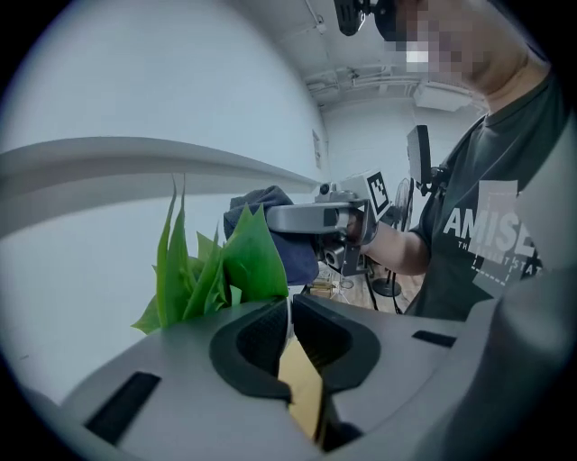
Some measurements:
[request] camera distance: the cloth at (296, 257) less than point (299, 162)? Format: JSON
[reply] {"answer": true}
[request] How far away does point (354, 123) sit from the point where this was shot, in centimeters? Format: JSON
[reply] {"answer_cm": 182.9}
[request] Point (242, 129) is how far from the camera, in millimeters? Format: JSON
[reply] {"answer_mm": 532}
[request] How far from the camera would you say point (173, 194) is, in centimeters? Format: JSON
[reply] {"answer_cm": 43.3}
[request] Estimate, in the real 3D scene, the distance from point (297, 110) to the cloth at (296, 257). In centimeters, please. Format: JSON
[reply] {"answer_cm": 162.0}
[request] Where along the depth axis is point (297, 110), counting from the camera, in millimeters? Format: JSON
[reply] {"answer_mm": 1129}
